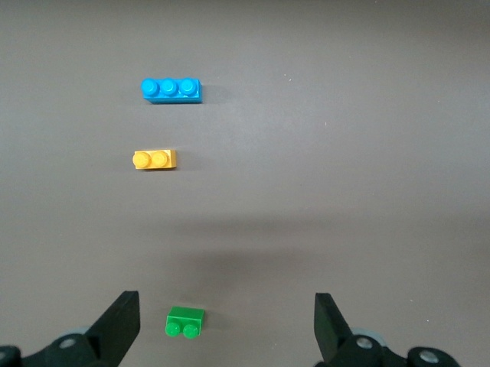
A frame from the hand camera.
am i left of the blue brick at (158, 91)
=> no
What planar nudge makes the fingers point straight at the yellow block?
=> That's 0.159 metres left and 0.077 metres up.
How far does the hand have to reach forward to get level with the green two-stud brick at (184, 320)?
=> Around 0.349 metres forward.
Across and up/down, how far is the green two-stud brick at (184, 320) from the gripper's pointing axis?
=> Go 0.103 metres left and 0.210 metres down.
